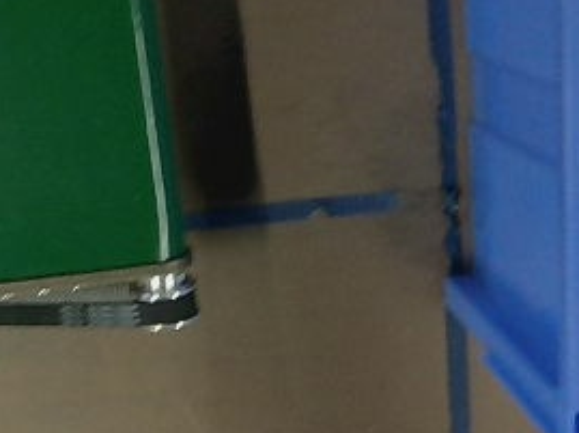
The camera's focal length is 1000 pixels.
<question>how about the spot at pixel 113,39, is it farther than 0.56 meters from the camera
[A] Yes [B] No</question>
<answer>[B] No</answer>
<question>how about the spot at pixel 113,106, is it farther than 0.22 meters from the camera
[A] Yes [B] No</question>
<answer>[A] Yes</answer>
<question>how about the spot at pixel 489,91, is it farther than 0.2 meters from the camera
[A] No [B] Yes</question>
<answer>[B] Yes</answer>
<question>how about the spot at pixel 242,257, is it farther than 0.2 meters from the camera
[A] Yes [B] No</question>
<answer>[A] Yes</answer>
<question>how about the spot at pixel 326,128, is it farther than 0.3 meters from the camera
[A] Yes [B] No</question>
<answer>[A] Yes</answer>
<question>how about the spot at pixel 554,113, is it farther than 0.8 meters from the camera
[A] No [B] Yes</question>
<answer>[A] No</answer>
